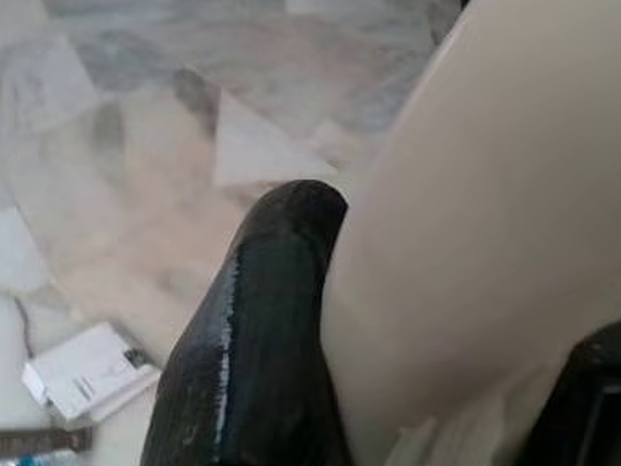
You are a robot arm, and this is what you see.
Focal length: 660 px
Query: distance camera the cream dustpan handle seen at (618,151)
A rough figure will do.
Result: ~7 cm
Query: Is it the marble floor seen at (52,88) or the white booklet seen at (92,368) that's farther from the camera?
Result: the marble floor
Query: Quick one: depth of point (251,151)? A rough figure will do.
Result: ~117 cm
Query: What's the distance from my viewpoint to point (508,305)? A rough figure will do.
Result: ~9 cm
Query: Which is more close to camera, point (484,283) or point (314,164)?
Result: point (484,283)
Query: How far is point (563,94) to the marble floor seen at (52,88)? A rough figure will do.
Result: ~134 cm
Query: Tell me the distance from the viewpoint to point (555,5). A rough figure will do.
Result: ~7 cm
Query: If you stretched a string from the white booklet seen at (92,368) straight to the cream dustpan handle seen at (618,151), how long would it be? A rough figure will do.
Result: ~88 cm
